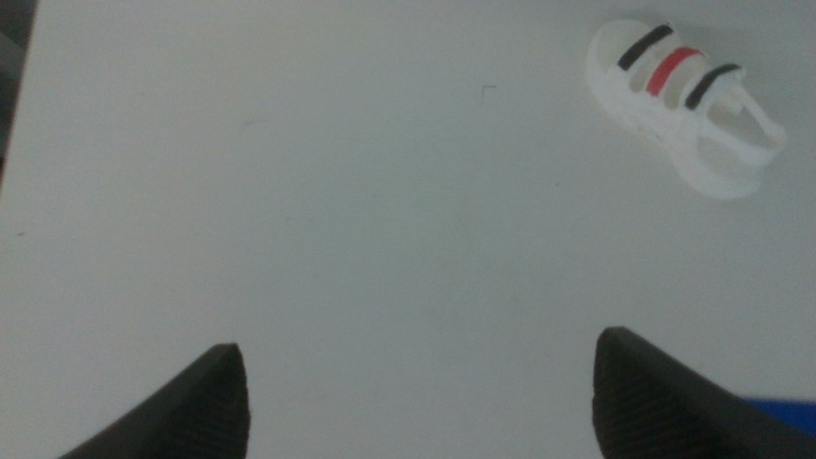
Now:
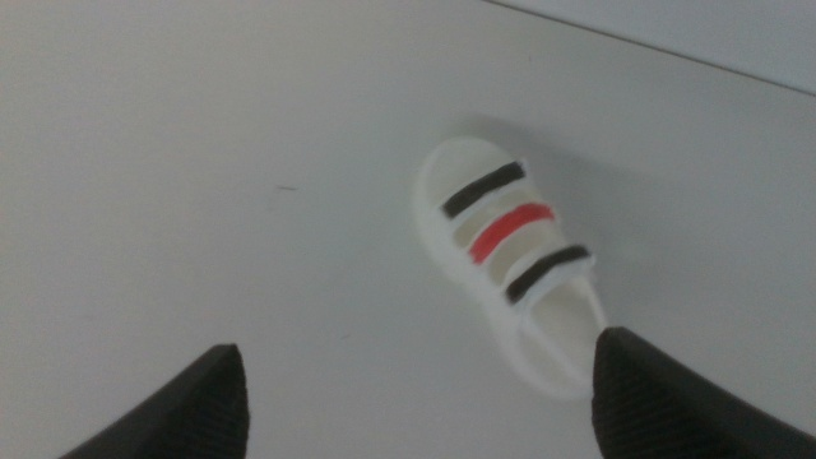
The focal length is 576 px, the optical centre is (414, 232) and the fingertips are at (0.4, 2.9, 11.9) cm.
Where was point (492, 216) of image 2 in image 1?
[657, 61]
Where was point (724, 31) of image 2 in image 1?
out of view
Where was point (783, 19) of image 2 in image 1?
out of view
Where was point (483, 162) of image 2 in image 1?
[638, 30]
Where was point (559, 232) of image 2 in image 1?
[710, 62]
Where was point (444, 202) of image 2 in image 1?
[618, 60]
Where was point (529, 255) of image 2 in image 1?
[694, 78]
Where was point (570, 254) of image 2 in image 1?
[726, 68]
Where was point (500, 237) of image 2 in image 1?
[668, 72]
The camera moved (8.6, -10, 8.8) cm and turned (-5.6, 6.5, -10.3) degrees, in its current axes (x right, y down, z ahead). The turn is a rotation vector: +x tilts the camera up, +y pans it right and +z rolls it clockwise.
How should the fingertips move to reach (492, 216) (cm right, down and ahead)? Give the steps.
Same point in image 1: (657, 61)
Lens distortion: small
With the camera's turn undone = (657, 61) rotated by (5.6, -6.5, 10.3) degrees = (620, 47)
Shift in y = 47 - 216 = -169 px
Pixels from centre = 47 - 232 = -185 px
Depth = (focal length × move down - pixels from centre × move ahead) / shift = (576 × (-10) - (-185) × 8.8) / (-169) = (-5760 - (-1628)) / (-169) = -4132 / (-169) = 24.4 cm
Right of the camera = (x - centre x) × depth / focal length = (492 - 414) × 24.4 / 576 = 3.3 cm
Down from the camera = (y - centre y) × depth / focal length = (216 - 232) × 24.4 / 576 = -0.7 cm
Offset = (right, down, depth) - fingertips = (3.3, -0.7, 24.4) - (0.4, 2.9, 11.9) = (2.9, -3.6, 12.5) cm
Between the fingers? no
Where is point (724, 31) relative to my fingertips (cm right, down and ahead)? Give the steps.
Same point in image 1: out of view, so can't triangulate
Depth by eye ≈ 28.6 cm
Right of the camera = (x - centre x) × depth / focal length = (724 - 414) × 28.6 / 576 = 15.4 cm
Down from the camera = (y - centre y) × depth / focal length = (31 - 232) × 28.6 / 576 = -10.0 cm
Offset = (right, down, depth) - fingertips = (15.4, -10.0, 28.6) - (0.4, 2.9, 11.9) = (15.0, -12.9, 16.7) cm
Between the fingers? no
